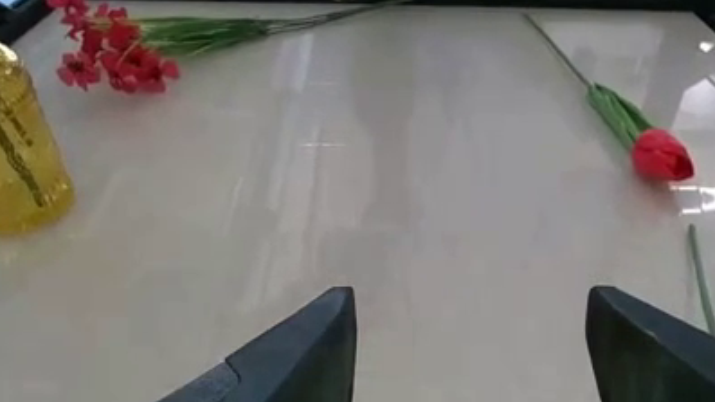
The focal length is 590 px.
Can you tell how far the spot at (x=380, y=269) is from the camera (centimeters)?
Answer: 34.0
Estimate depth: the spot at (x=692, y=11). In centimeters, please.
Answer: 65.8
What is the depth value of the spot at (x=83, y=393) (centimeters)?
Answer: 28.2
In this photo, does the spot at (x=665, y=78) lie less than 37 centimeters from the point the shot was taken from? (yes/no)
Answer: no
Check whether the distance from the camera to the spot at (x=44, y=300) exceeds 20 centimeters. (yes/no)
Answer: yes
